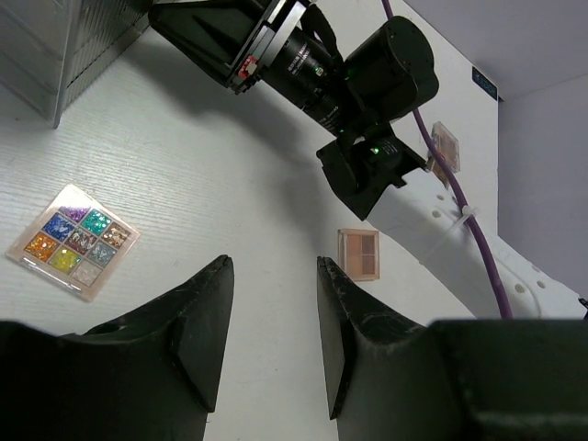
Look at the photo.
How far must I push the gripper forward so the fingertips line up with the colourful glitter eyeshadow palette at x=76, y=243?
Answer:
0.092m
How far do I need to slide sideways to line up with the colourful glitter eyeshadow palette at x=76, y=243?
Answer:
left: 0.169m
